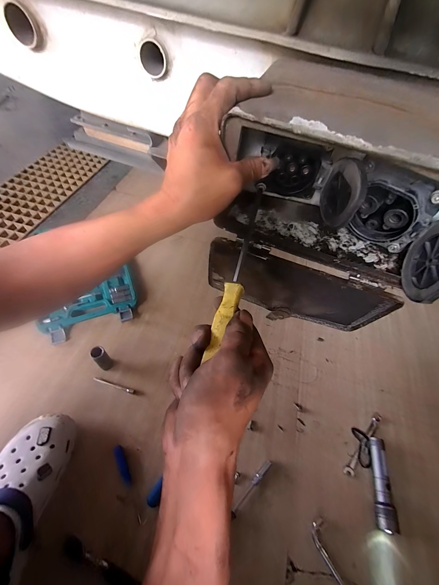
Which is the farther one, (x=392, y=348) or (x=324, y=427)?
(x=392, y=348)

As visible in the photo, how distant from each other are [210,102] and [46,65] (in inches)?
15.96

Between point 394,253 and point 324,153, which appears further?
point 394,253

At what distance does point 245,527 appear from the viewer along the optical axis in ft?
1.43

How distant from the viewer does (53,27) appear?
0.37 meters

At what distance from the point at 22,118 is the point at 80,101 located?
1.14 meters

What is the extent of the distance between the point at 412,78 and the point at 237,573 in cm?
74.2

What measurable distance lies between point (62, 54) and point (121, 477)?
72.5 centimetres

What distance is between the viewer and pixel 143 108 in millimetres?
413

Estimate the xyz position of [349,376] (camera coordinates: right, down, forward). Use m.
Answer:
(0.316, 0.204, 0.608)

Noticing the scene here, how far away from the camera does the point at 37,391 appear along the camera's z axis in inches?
21.00

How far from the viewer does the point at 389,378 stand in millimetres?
609

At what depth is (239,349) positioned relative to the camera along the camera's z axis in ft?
0.61

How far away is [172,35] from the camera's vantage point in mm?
333

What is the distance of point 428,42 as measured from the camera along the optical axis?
28.9 centimetres

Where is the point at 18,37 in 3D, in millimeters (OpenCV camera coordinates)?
(-308, -391, 383)

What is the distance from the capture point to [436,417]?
0.55 m

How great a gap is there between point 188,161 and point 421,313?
31.15 inches

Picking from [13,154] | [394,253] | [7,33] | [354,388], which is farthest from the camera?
[13,154]

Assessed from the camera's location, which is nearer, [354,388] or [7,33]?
[7,33]

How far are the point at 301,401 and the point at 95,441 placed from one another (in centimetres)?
43.9

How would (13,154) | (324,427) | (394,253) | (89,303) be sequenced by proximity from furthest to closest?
(13,154)
(89,303)
(324,427)
(394,253)

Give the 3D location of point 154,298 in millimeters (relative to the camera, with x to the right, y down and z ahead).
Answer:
(-184, 18, 704)
